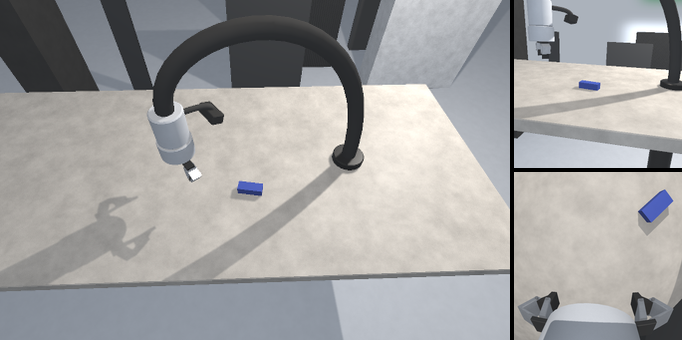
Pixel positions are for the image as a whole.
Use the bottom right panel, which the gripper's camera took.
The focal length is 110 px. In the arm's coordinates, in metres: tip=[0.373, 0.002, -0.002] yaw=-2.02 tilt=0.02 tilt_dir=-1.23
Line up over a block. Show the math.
Block: pixel (655, 206)
Going straight down, the gripper lands at: (596, 270)
Gap right in the image ≈ 0.105 m
Gap up in the image ≈ 0.125 m
Image right, in the arm's axes = (cos(yaw), sin(yaw)) = (cos(-2.02), sin(-2.02)) = (-0.434, -0.901)
Image up, in the arm's axes = (-sin(yaw), cos(yaw)) = (0.901, -0.434)
Move = gap right · image right + gap up · image up = 0.105 · (-0.434, -0.901) + 0.125 · (0.901, -0.434) = (0.067, -0.149) m
Target = tip + move = (0.373, 0.002) + (0.067, -0.149) = (0.440, -0.147) m
Distance to move = √(0.067² + (-0.149)²) = 0.163 m
Lined up before moving (within 0.02 m)? 0.163 ≥ 0.02, so no
